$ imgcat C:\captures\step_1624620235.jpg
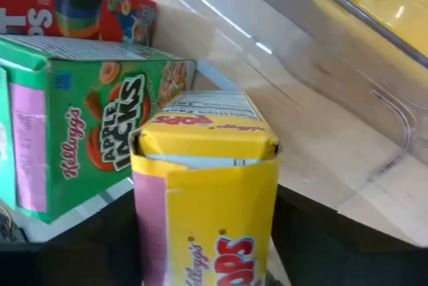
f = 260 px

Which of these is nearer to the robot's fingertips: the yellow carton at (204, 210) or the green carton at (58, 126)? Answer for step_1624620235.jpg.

yellow carton

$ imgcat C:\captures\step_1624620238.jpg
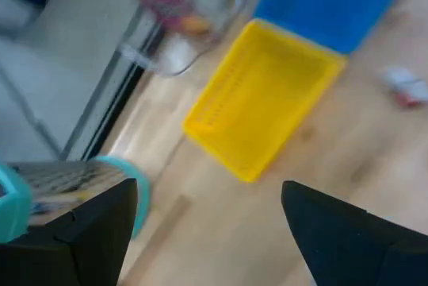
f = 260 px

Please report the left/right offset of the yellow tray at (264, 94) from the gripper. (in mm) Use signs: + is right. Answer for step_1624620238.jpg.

+89

